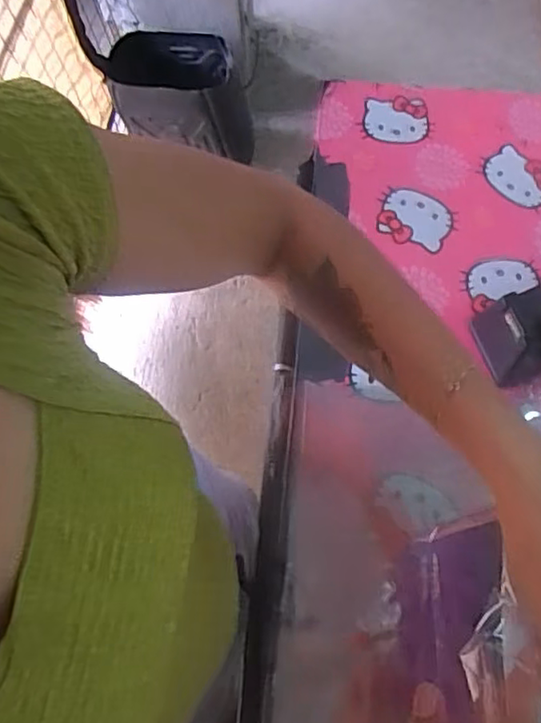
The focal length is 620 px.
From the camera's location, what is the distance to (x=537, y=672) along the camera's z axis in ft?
1.15

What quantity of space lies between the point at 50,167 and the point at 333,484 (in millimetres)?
446

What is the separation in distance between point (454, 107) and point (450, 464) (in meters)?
0.44

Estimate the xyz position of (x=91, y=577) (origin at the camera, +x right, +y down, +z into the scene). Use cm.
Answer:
(-6.8, 8.0, 26.4)

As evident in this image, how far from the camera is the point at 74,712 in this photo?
0.26 meters

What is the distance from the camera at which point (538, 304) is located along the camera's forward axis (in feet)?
1.86

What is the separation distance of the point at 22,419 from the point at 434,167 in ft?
1.98

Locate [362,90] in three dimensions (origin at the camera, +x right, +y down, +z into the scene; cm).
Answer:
(12.0, -35.4, 75.0)

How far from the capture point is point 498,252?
0.67 meters

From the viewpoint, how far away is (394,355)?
38.4cm

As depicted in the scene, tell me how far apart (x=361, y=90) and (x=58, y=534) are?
67.7cm

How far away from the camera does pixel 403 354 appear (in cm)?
38.1

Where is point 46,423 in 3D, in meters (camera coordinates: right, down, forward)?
(-0.084, 0.020, 0.251)

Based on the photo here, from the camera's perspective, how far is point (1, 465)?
238mm

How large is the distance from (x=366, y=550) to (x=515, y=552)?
25.6 centimetres

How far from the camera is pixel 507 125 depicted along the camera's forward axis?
2.383 ft

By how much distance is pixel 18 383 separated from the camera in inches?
9.60

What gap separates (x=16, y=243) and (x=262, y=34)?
211.4 cm
